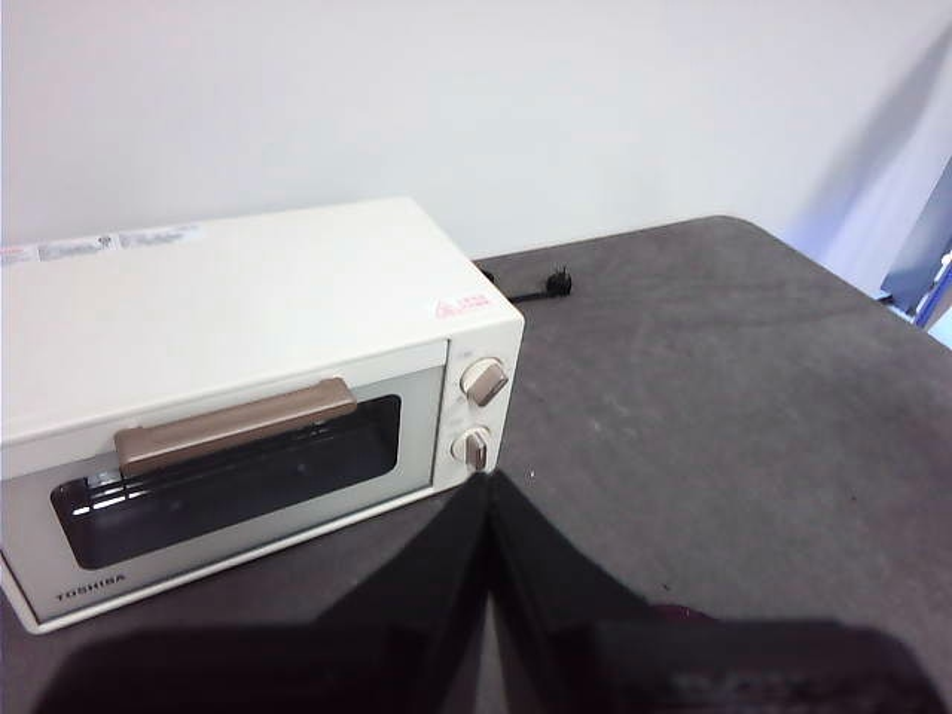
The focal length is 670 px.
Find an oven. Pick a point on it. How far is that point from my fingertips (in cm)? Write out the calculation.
Where the fingertips would meet: at (492, 520), depth ≈ 12.3 cm
Oven: at (252, 387), depth ≈ 41.1 cm
Ahead = object depth - fingertip depth = 41.1 - 12.3 = 28.8 cm
Right of the fingertips ≈ -14.4 cm
Down from the fingertips ≈ -1.2 cm
Total distance = √(ahead² + right² + down²) = √(28.8² + (-14.4)² + (-1.2)²) = 32.2 cm
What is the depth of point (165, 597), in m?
0.514
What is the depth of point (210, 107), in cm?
66.8
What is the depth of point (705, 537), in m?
0.620
